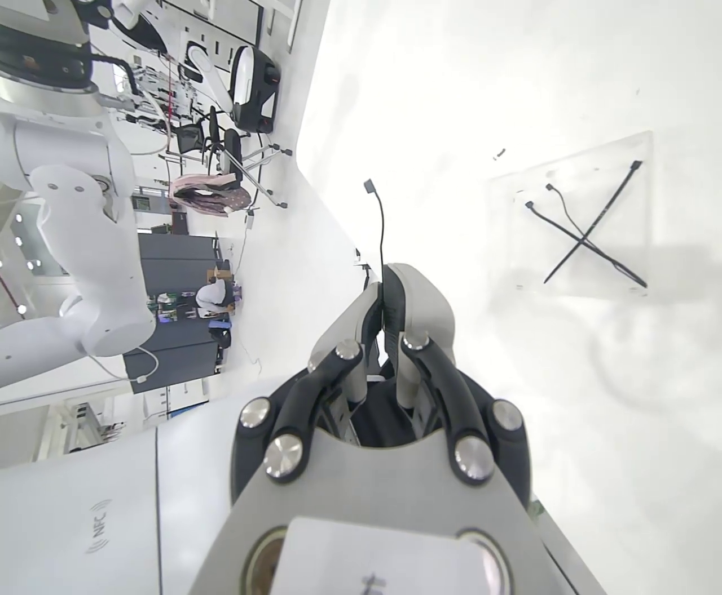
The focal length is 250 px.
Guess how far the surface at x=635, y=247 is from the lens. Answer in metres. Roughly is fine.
About 0.17 metres from the camera.
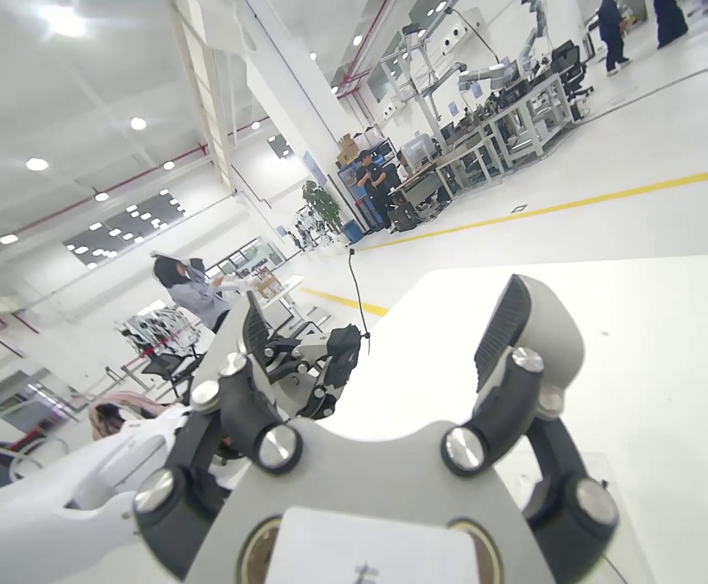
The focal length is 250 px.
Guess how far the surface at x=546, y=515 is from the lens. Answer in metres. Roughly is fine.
About 0.06 metres from the camera.
